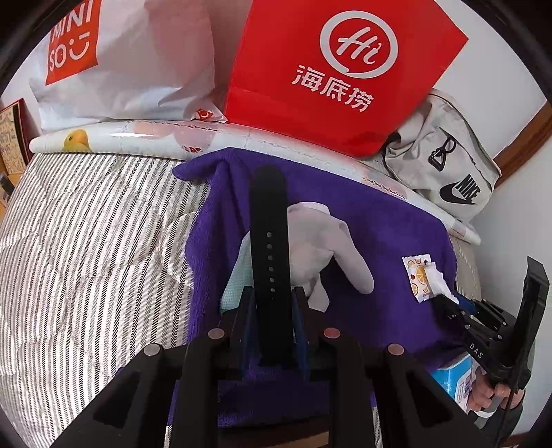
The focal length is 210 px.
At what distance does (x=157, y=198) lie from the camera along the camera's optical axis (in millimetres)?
170

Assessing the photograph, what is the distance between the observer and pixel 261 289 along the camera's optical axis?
0.360 feet

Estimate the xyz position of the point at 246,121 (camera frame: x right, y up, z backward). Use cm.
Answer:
(-3.3, 14.8, -23.6)

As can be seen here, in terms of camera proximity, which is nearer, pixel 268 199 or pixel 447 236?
pixel 268 199

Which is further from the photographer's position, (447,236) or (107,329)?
(447,236)

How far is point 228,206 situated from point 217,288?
0.202 feet

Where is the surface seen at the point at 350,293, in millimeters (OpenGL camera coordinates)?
(73, -51, -185)

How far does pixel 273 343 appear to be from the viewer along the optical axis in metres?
0.104

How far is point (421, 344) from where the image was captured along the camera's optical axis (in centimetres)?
19.1

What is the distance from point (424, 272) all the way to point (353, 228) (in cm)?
13.1

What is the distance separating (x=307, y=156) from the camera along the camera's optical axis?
0.649 ft

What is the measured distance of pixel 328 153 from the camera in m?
0.218

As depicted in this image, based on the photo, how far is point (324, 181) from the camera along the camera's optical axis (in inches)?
7.72

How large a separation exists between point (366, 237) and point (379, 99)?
171 millimetres

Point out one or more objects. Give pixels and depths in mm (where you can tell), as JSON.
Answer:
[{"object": "purple towel", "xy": [379, 220], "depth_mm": 230}, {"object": "white Miniso bag", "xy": [120, 62]}, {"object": "black watch strap", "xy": [267, 220], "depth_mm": 102}, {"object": "grey plush toy", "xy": [324, 241], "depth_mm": 158}, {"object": "red paper bag", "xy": [328, 69], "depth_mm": 165}, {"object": "rolled sheet", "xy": [137, 134], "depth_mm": 153}]

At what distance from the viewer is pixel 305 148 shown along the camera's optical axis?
0.204 metres

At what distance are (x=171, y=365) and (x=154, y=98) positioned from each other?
21.5 cm
